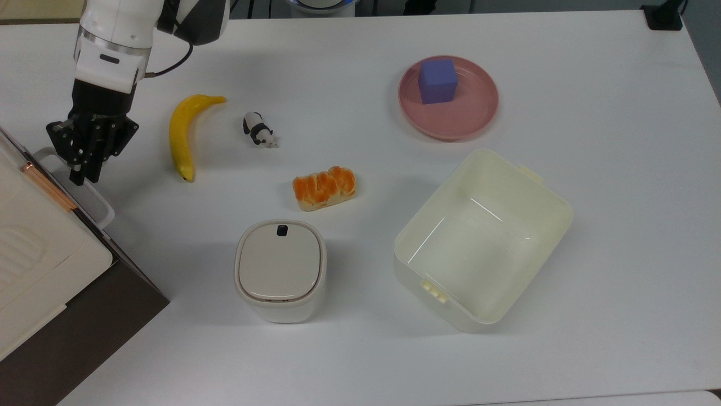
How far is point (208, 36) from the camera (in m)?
0.72
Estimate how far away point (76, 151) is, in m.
0.71
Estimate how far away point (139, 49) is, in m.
0.64
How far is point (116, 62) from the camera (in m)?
0.61
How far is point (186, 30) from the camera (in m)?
0.71
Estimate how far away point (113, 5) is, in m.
0.59
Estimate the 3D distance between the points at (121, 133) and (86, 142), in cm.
6.3
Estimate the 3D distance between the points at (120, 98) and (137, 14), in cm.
11.8
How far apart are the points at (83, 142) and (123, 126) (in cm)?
6.2
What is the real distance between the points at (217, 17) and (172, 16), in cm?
5.9
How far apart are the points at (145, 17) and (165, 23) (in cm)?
9.1
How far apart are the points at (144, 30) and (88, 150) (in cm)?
19.0
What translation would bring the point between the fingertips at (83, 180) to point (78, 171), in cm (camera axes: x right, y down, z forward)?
0.8, -1.2, -2.8
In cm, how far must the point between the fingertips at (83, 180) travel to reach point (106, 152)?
5.7
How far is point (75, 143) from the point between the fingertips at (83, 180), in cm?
6.8
